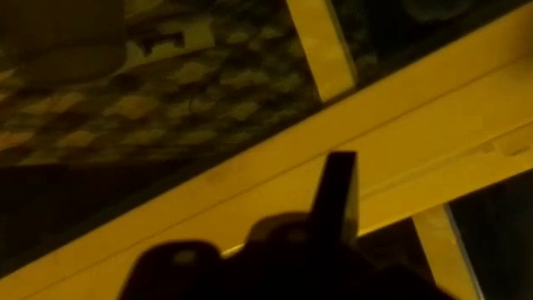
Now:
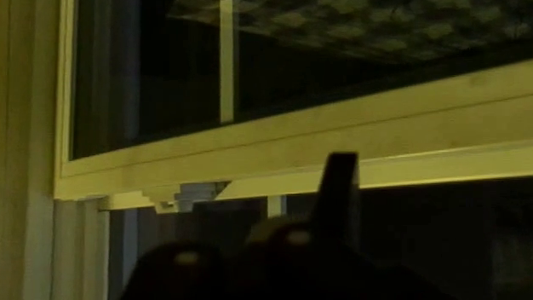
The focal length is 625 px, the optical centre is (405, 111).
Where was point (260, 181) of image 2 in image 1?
out of view
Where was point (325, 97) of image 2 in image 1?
[67, 235]
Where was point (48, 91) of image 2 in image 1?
out of view
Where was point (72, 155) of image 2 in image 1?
out of view
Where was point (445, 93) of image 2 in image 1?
[188, 198]
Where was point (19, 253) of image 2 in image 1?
out of view
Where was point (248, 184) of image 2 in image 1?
out of view
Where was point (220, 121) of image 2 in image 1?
out of view
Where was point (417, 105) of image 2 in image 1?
[162, 219]
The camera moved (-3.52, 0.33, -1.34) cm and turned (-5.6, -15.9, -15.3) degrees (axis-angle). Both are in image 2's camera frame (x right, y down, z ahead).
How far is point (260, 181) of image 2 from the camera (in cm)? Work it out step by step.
Match in image 1: out of view, so can't triangulate
Depth: about 42.1 cm
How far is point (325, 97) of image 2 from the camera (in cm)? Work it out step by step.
Match in image 1: (67, 235)
Lens distortion: small
Corrected for the turn = (67, 235) rotated by (5.6, 15.9, 15.3) degrees = (256, 102)
Parallax in x = 256 - 325 = -69 px
Pixels from centre = 256 - 405 = -149 px
Depth = (focal length * move right - pixels from centre * move ahead) / parallax = (625 * (-3.52) - (-149) * (-1.34)) / (-69) = (-2200 - 199.66) / (-69) = -2399.66 / (-69) = 34.8 cm
